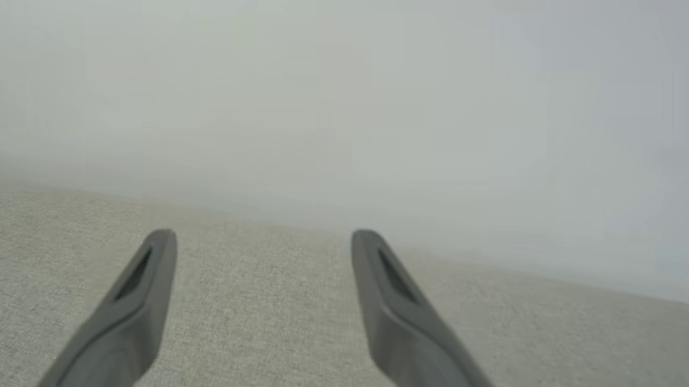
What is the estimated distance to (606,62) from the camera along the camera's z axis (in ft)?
1.498

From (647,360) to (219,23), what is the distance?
0.460m

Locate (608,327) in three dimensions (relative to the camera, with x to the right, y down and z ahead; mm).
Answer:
(189, 97, 352)

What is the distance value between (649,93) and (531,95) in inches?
4.03

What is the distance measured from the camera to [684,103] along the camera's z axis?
0.469m

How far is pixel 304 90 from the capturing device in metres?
0.482

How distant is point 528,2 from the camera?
0.436 meters

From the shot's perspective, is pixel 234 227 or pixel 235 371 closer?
pixel 235 371

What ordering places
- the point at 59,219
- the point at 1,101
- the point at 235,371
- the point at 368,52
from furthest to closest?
the point at 1,101 > the point at 368,52 > the point at 59,219 > the point at 235,371

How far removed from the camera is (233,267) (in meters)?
0.323

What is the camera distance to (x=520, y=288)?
1.236ft

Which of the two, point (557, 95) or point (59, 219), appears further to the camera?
point (557, 95)

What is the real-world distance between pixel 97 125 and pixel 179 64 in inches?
5.70

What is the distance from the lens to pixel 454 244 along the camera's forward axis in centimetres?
55.6

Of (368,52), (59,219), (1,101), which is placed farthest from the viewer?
(1,101)

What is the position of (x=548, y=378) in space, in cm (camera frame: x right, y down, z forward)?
(12.2, 11.3, 28.7)

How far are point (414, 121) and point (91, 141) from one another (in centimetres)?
40.0

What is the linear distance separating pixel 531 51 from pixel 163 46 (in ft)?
1.218

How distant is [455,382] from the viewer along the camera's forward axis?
0.236 feet

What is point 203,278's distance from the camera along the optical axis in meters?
0.304

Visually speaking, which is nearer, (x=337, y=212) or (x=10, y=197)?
(x=10, y=197)

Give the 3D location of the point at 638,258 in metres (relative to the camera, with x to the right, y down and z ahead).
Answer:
(0.321, 0.073, 0.546)

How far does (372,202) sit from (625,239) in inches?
10.77
